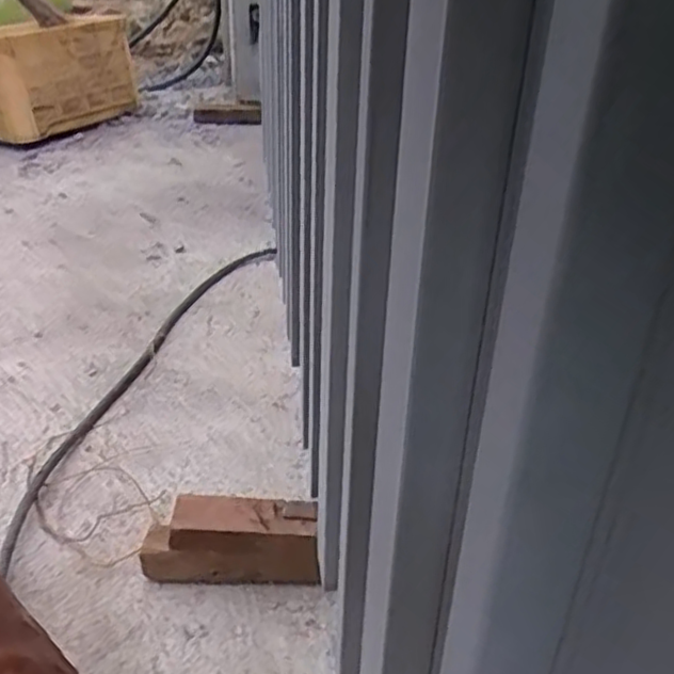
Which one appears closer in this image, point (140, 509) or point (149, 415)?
point (140, 509)

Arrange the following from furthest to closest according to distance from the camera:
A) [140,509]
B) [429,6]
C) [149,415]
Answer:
[149,415]
[140,509]
[429,6]

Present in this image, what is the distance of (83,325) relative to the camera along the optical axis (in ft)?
4.14

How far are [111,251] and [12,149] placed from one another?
100.7 centimetres

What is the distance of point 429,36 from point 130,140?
2.35 m

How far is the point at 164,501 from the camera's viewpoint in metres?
0.88

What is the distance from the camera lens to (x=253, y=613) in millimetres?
745

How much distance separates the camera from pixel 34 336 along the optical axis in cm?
124.9

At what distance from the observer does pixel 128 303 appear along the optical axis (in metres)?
1.36

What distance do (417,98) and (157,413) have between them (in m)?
0.87

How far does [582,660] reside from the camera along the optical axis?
233mm

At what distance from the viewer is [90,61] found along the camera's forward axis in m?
2.56

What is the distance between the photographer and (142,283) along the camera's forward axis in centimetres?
144.8

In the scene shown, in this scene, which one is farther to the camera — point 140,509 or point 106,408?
point 106,408

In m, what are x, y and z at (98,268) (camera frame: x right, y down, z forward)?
(-0.503, -0.145, 1.517)

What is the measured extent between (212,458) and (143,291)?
1.826 feet

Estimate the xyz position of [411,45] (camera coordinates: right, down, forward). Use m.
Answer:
(0.026, -0.103, 0.255)

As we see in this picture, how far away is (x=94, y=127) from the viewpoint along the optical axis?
100.68 inches

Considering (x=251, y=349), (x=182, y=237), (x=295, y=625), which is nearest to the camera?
(x=295, y=625)

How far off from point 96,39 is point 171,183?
0.89m

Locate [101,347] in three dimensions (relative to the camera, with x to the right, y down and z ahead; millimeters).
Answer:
(-392, 17, 1199)

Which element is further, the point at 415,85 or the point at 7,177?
the point at 7,177

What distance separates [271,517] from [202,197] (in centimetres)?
126.9
